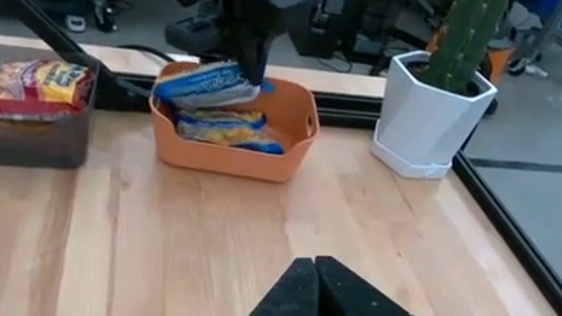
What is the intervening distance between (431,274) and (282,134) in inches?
10.46

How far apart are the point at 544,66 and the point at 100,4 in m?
3.358

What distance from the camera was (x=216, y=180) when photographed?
564 millimetres

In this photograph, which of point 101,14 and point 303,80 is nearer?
point 303,80

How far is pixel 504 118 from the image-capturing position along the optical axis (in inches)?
113.94

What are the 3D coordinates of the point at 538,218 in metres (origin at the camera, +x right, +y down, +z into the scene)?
(1.184, 0.281, 2.124)

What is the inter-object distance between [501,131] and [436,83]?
2392 millimetres

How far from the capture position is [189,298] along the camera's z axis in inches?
16.58

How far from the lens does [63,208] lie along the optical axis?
47.2 centimetres

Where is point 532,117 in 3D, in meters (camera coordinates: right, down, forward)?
(1.611, -0.254, 3.008)

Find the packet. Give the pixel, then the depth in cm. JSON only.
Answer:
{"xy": [212, 83], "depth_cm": 55.8}

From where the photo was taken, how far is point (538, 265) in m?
0.554

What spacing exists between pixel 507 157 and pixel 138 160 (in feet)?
7.888

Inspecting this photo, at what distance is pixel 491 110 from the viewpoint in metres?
2.871

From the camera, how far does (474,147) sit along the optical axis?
251.4cm

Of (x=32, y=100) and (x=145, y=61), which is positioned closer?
(x=32, y=100)

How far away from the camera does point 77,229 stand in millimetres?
455

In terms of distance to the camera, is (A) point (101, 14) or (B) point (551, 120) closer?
(A) point (101, 14)
